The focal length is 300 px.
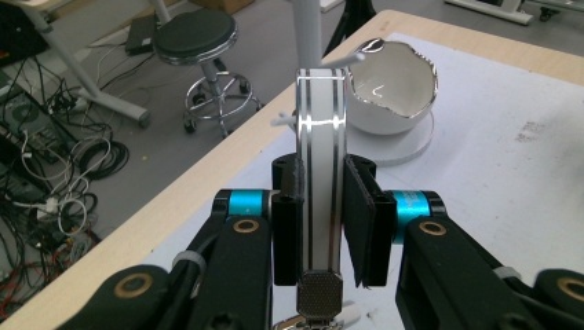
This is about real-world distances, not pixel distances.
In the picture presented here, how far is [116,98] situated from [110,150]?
323 mm

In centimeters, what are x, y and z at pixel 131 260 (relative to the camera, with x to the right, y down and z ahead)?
(-21.1, 12.5, 38.9)

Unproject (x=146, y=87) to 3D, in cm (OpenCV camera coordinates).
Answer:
(-82.1, -43.9, 167.8)

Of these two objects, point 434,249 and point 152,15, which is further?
point 152,15

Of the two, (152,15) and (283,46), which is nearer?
(283,46)

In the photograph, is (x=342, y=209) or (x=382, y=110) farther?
(x=382, y=110)

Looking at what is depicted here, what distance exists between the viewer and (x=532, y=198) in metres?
0.362

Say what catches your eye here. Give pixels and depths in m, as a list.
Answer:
- spoon [318, 171]: 0.100 m

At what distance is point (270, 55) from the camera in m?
1.738

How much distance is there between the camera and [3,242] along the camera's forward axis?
3.709 feet

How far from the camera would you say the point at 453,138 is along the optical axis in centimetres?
43.0

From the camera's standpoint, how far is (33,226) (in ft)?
3.753

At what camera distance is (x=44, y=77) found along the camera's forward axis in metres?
1.747

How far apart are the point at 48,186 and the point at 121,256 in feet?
3.997

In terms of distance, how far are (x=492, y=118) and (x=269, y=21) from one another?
183.9 centimetres

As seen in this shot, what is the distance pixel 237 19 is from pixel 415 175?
2.015 m

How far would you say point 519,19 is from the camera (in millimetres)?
1662

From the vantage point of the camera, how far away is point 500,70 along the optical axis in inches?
19.98
